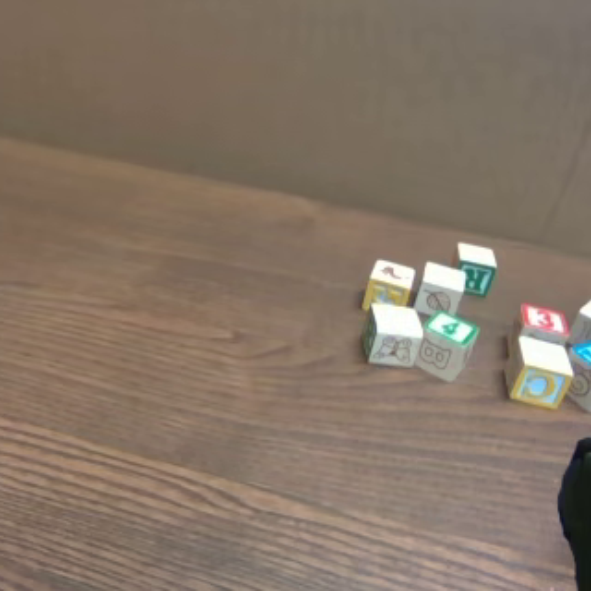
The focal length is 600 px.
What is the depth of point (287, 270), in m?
0.49
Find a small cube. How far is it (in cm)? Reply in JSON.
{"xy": [394, 333], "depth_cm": 38.6}
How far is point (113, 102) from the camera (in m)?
0.68
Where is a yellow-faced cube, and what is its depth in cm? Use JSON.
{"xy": [538, 372], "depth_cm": 37.2}
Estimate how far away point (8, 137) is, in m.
0.75
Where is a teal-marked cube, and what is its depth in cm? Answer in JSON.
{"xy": [475, 257], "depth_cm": 48.8}
